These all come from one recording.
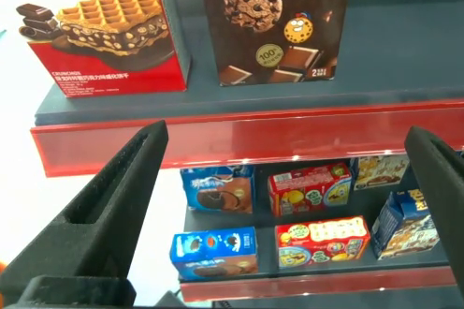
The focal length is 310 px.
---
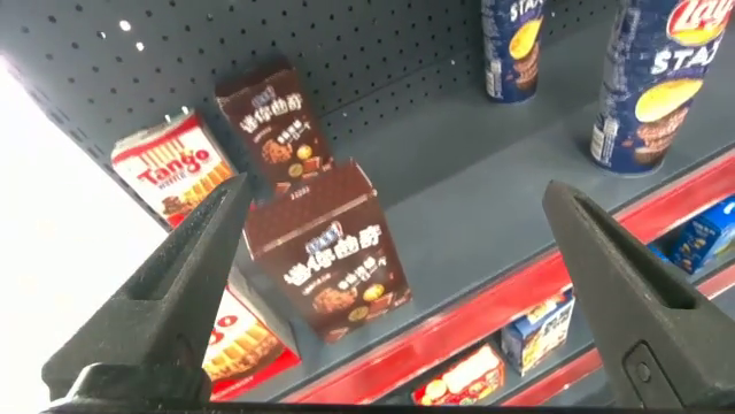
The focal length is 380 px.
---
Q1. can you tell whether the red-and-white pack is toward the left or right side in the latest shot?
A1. left

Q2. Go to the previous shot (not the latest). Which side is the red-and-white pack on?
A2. right

